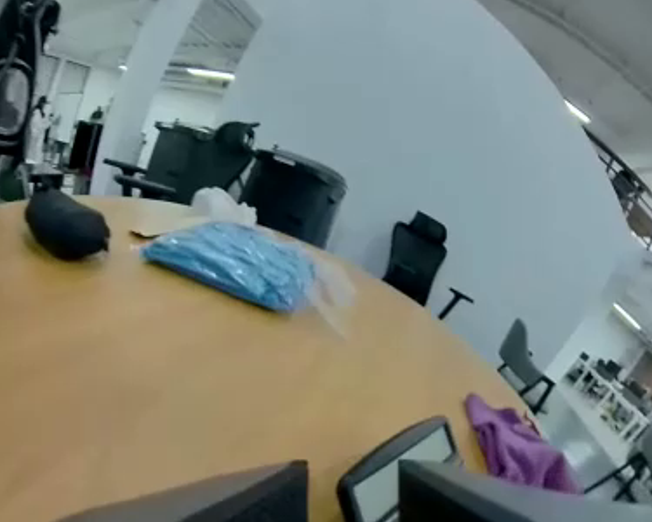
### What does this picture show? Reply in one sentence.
A gripper's camera looks across a light wood table with a blue bundle in clear plastic, a dark rounded object and a purple cloth on it, in a white-walled office with chairs and bins.

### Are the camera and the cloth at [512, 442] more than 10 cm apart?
Yes.

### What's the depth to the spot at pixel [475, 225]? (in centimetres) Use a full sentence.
The camera is separated from the spot at pixel [475, 225] by 195.6 cm.

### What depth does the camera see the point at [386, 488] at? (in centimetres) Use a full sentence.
The z-distance from the camera to the point at [386, 488] is 9.9 cm.

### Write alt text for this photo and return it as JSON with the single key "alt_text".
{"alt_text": "Tilted view of a wooden-topped table holding a few items, with office chairs and black bins near a white wall behind it."}

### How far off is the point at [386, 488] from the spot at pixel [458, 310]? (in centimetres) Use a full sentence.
The real-world distance between the spot at pixel [458, 310] and the point at [386, 488] is approximately 225.5 cm.

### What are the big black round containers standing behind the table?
Black bins

